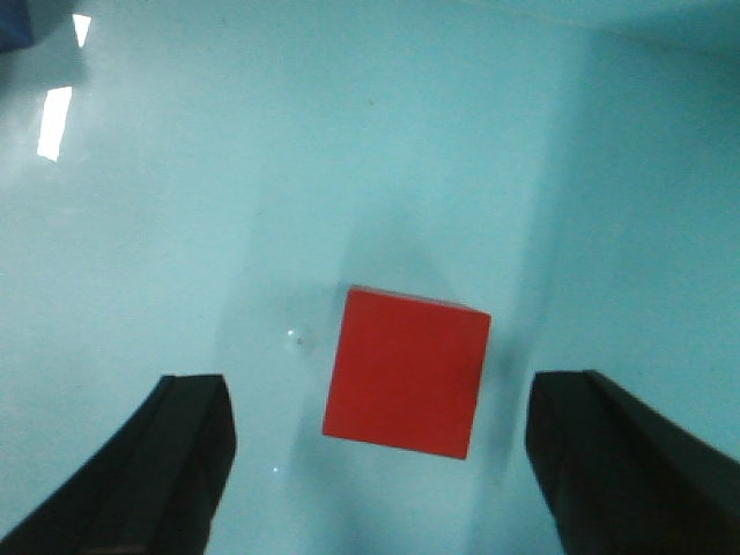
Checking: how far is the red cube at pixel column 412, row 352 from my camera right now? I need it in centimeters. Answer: 13.6 cm.
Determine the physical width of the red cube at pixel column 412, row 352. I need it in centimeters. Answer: 3.5 cm.
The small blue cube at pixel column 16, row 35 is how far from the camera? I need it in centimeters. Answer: 16.5 cm.
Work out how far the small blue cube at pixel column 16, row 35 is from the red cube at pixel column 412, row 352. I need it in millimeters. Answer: 144 mm.
